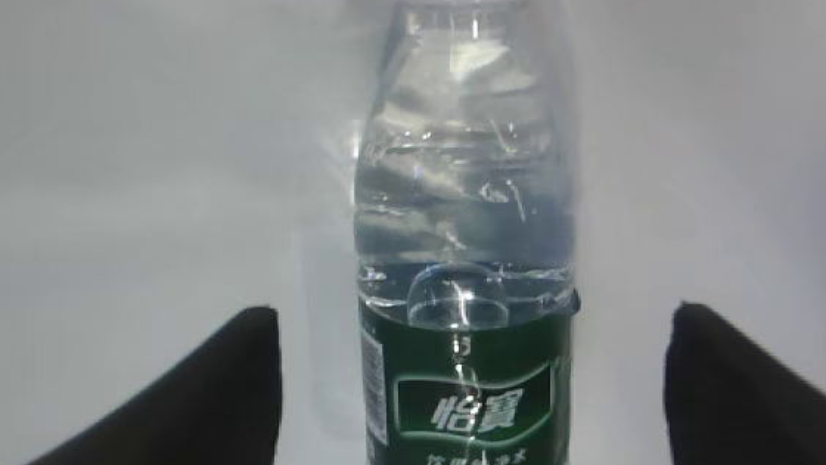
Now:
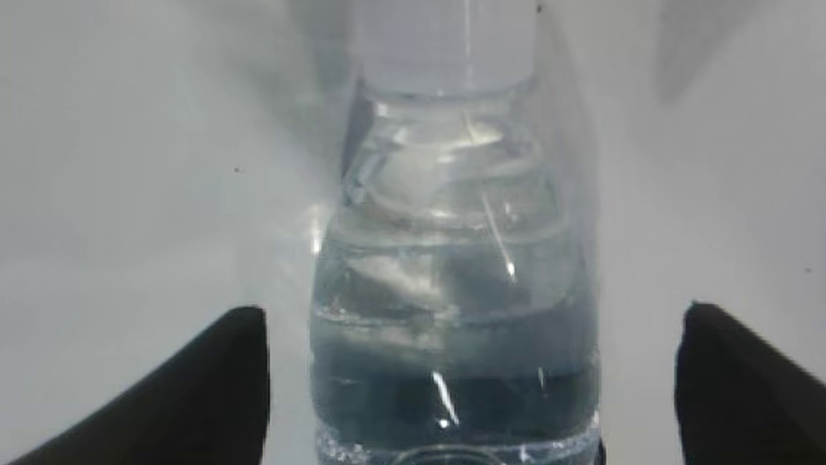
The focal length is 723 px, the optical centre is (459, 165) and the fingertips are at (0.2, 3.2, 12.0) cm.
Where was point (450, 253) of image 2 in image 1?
[462, 128]
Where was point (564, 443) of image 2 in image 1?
[545, 272]
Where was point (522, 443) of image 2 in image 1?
[514, 268]
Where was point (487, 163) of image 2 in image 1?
[489, 63]
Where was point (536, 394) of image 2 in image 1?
[524, 230]
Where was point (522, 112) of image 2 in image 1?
[516, 30]
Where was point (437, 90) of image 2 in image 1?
[452, 2]
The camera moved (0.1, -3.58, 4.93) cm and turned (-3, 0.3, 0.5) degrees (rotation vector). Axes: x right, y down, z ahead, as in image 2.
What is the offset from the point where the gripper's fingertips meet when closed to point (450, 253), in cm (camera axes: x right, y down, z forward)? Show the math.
Same point in image 1: (462, 128)
Lens distortion: small
With the camera's turn undone = (462, 128) rotated by (3, -0.3, -0.5) degrees = (458, 90)
Shift in y = 90 - 253 = -163 px
Pixels from centre = 90 - 165 = -75 px
Depth = (focal length × move down - pixels from centre × move ahead) / shift = (723 × (-3.58) - (-75) × 4.93) / (-163) = (-2588.34 - (-369.75)) / (-163) = -2218.59 / (-163) = 13.6 cm
Right of the camera = (x - centre x) × depth / focal length = (450 - 459) × 13.6 / 723 = -0.2 cm
Down from the camera = (y - centre y) × depth / focal length = (253 - 165) × 13.6 / 723 = 1.7 cm
Offset = (right, down, depth) - fingertips = (-0.2, 1.7, 13.6) - (0.2, 3.2, 12.0) = (-0.4, -1.5, 1.6) cm
Between the fingers? no
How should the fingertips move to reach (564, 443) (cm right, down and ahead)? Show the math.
Same point in image 1: (545, 272)
Lens distortion: small
With the camera's turn undone = (545, 272) rotated by (3, -0.3, -0.5) degrees = (541, 233)
Shift in y = 233 - 443 = -210 px
Pixels from centre = 233 - 165 = 68 px
Depth = (focal length × move down - pixels from centre × move ahead) / shift = (723 × (-3.58) - 68 × 4.93) / (-210) = (-2588.34 - 335.24) / (-210) = -2923.58 / (-210) = 13.9 cm
Right of the camera = (x - centre x) × depth / focal length = (564 - 459) × 13.9 / 723 = 2.0 cm
Down from the camera = (y - centre y) × depth / focal length = (443 - 165) × 13.9 / 723 = 5.3 cm
Offset = (right, down, depth) - fingertips = (2.0, 5.3, 13.9) - (0.2, 3.2, 12.0) = (1.8, 2.1, 1.9) cm
Between the fingers? no
